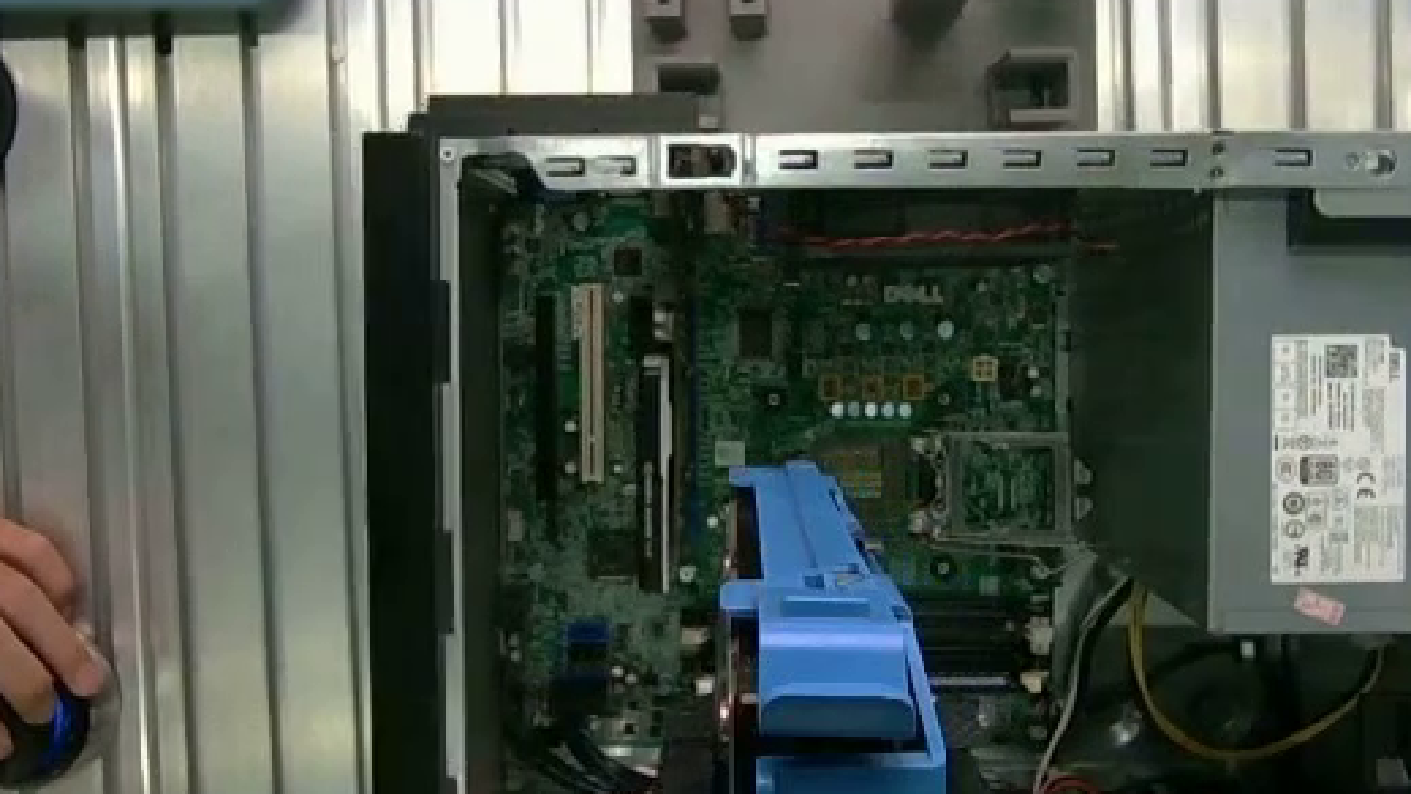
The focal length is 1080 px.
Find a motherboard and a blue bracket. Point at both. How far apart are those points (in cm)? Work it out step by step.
Motherboard: at (754, 379), depth ≈ 47.4 cm
Blue bracket: at (849, 765), depth ≈ 12.2 cm
Gap in the image plane ≈ 3.1 cm
Depth gap = 47.4 - 12.2 = 35.2 cm
Total distance = √(gap in the image plane² + depth gap²) = √(3.1² + 35.2²) = 35.3 cm
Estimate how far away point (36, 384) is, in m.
0.495
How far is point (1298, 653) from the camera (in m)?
0.475
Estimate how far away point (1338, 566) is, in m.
0.335
